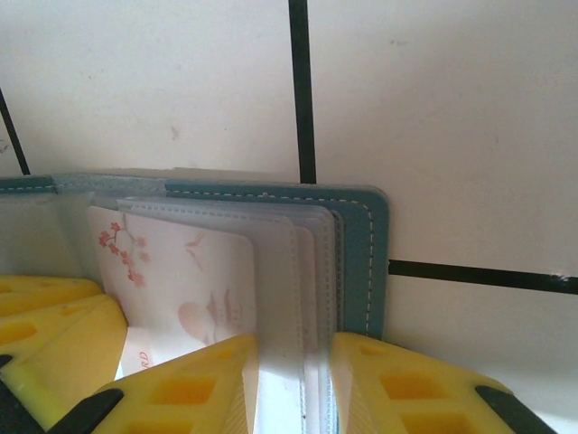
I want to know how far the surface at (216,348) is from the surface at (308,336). 2.3 cm
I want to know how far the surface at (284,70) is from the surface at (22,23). 7.8 cm
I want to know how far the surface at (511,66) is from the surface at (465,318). 5.4 cm
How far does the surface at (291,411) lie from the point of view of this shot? 10.1 cm
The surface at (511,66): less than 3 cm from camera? no
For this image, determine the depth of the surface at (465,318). 8.2 cm
